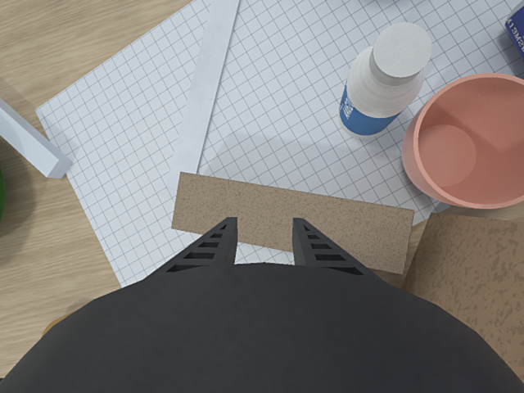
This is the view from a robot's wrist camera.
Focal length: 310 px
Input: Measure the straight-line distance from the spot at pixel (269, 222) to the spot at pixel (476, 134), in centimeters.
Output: Roughly 20 centimetres.
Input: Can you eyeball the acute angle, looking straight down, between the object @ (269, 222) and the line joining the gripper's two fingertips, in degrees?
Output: Roughly 9 degrees.
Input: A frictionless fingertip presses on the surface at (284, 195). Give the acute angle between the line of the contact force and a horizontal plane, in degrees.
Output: Roughly 90 degrees.
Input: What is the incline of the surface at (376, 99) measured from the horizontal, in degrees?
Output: Roughly 66 degrees.
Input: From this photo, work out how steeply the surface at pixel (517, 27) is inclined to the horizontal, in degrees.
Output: Roughly 86 degrees.
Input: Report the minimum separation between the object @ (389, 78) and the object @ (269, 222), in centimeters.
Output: Roughly 6 centimetres.
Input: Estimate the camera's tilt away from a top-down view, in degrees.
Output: Roughly 9 degrees.
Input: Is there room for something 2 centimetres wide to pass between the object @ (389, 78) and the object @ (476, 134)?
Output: No.
